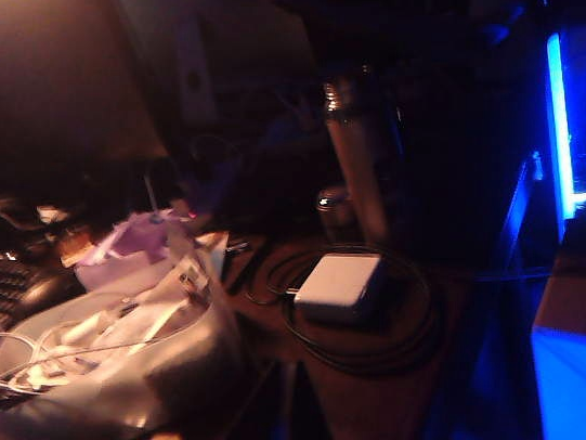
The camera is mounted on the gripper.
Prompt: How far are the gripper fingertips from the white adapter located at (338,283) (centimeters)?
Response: about 43.6 centimeters

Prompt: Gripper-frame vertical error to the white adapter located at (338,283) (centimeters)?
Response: down 28.8 centimeters

